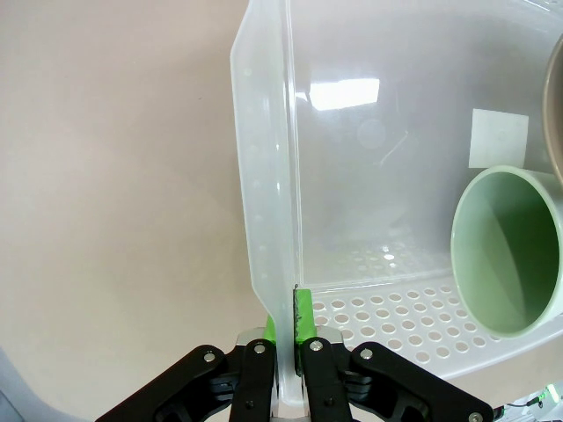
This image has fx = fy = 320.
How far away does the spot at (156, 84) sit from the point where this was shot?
Roughly 17.0cm

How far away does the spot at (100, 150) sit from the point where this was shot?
Roughly 18.7cm

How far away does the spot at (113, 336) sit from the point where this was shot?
Roughly 24.8cm

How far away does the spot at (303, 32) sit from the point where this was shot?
Roughly 16.4cm

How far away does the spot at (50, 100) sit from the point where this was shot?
Roughly 17.3cm

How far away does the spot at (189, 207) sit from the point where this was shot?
Roughly 19.9cm

